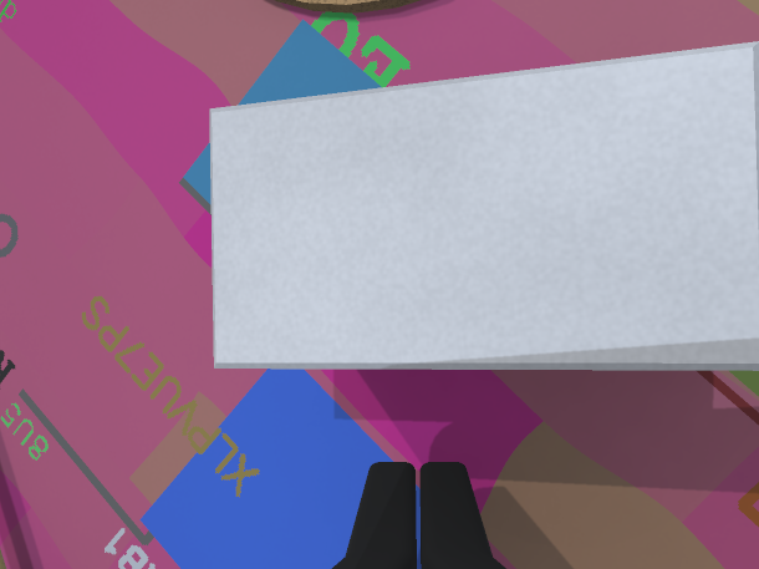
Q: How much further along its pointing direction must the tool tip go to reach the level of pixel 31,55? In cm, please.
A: 6.1 cm
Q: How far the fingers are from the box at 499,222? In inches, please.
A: 2.3 in
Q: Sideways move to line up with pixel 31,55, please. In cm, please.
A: 8.5 cm to the left
